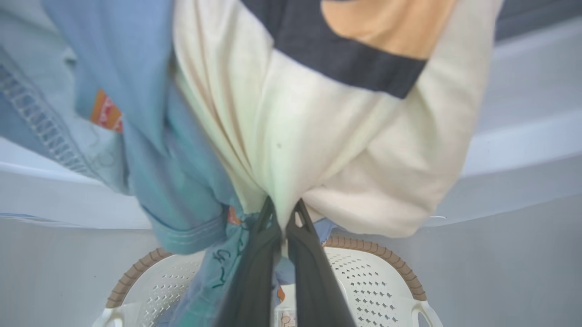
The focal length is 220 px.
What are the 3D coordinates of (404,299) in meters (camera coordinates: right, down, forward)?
(0.107, 0.133, 0.205)

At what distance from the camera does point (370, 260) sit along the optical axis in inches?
8.63

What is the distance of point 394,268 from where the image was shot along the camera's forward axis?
20.3cm

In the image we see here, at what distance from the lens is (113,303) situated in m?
0.177

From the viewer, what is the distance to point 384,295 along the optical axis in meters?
0.229

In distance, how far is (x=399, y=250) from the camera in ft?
1.134

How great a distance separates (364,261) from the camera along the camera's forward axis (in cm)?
22.5

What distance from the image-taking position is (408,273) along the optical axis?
20.1 centimetres

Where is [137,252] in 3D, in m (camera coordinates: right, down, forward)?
(-0.231, 0.142, 0.330)

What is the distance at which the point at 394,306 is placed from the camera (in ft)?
0.717

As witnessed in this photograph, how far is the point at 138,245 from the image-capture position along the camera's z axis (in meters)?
0.335
